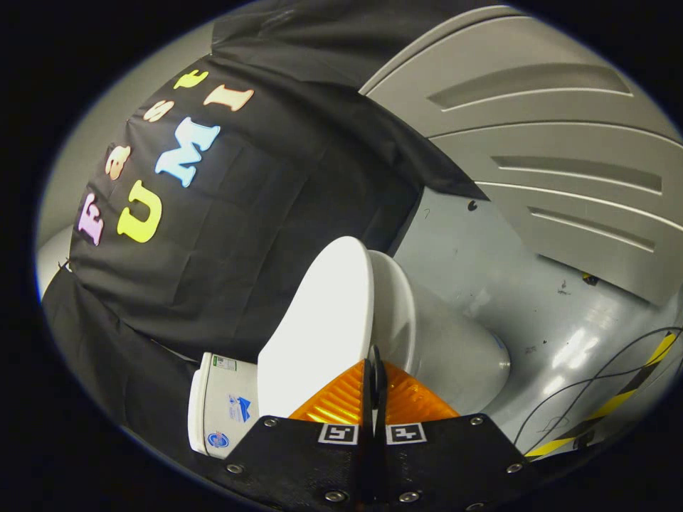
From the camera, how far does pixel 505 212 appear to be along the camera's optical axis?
0.313 meters

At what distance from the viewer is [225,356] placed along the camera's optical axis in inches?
40.61

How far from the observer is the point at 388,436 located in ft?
0.182

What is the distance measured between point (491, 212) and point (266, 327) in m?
1.114

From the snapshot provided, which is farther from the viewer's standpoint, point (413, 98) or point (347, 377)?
point (413, 98)

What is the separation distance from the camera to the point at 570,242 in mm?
220

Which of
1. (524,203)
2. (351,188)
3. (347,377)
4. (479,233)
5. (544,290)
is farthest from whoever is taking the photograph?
(351,188)

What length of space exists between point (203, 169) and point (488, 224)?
119.9 centimetres

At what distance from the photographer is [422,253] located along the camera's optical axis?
0.825 meters

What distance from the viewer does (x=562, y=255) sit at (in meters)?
0.270

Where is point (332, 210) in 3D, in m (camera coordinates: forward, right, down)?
(1.037, -0.044, -0.233)

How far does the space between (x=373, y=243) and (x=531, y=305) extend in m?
0.801

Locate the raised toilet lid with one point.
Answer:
(319, 328)

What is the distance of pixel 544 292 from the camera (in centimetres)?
34.8

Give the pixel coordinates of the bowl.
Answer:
(458, 355)

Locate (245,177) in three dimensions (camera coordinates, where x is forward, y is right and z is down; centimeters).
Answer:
(93.9, -44.2, -40.2)

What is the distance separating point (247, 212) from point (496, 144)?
985 millimetres

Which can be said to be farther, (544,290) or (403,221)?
(403,221)

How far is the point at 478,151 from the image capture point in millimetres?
216
